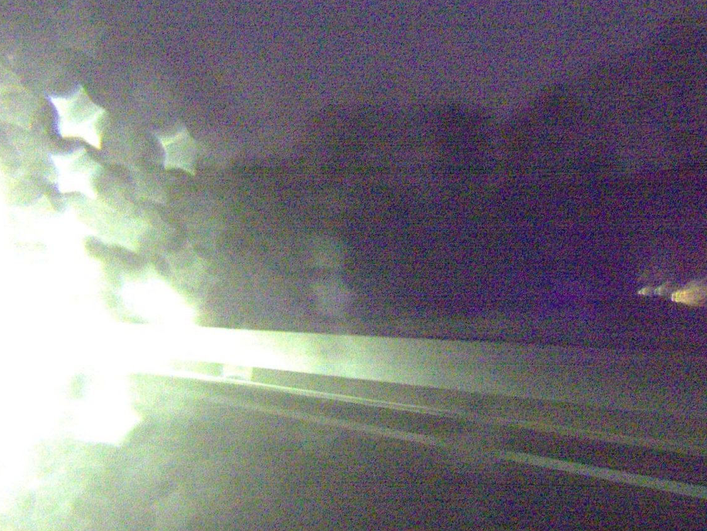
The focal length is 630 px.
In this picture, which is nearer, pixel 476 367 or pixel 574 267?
pixel 476 367

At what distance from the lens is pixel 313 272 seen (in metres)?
50.9

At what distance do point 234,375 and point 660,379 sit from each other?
6.76 meters

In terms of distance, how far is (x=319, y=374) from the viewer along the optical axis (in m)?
9.30

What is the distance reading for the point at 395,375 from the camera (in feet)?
27.3

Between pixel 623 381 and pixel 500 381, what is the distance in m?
1.41

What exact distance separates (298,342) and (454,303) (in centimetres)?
3000

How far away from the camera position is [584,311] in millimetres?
32383

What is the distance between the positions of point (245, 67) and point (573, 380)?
5881 millimetres

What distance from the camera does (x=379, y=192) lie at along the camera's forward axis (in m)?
55.5

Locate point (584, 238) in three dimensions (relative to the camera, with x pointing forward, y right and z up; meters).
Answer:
(35.48, 13.19, 1.48)

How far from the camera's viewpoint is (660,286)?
31098 mm

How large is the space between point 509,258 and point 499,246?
1.57 metres

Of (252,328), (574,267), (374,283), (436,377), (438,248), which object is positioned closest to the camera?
(436,377)

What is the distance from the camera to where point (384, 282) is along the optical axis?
4406 cm

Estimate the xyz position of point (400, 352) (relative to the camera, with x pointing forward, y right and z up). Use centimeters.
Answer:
(836, 63, -113)

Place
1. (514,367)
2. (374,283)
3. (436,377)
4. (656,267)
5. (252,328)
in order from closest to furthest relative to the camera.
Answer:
1. (514,367)
2. (436,377)
3. (252,328)
4. (656,267)
5. (374,283)

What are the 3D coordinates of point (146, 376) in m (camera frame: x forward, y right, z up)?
(12.04, -3.96, -2.08)

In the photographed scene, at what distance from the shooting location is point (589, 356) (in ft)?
21.5

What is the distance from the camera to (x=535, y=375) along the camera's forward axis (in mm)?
6945

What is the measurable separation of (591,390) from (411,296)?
3497 centimetres

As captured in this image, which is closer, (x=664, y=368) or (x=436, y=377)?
(x=664, y=368)

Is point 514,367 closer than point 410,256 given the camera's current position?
Yes
